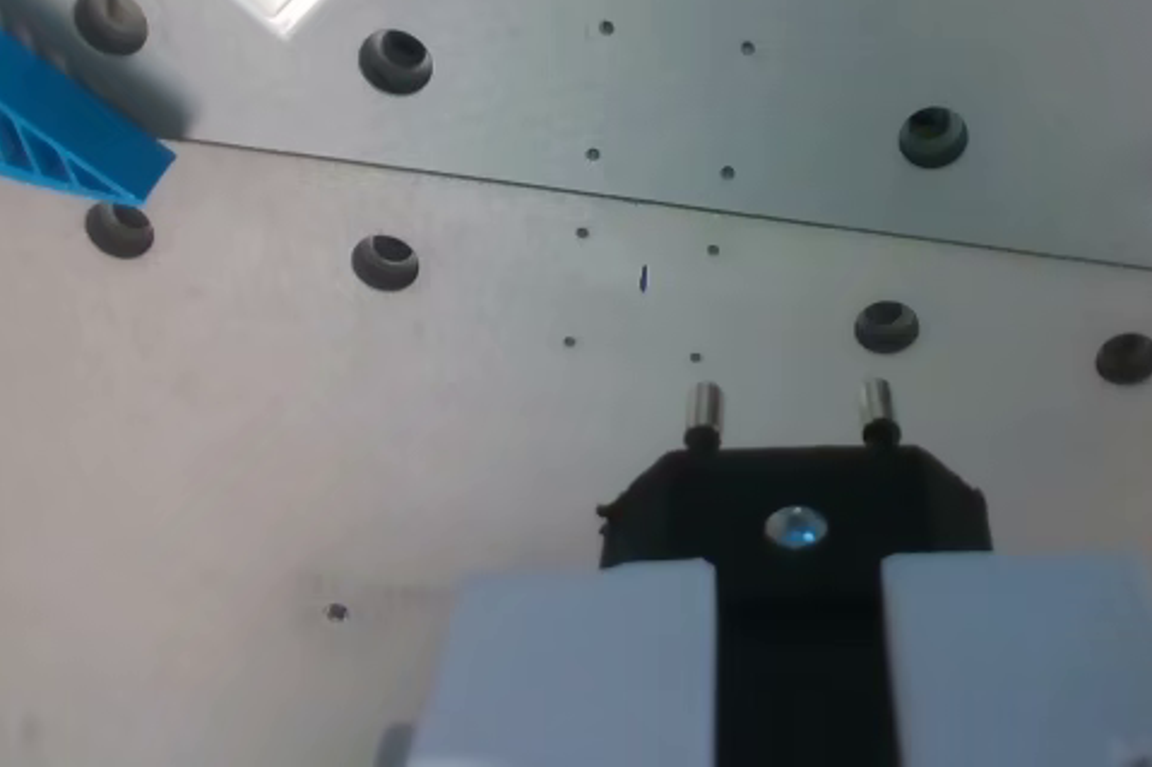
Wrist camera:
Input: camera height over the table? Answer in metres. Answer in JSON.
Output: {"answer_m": 0.345}
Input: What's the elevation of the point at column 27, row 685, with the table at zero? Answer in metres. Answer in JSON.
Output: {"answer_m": 0.000}
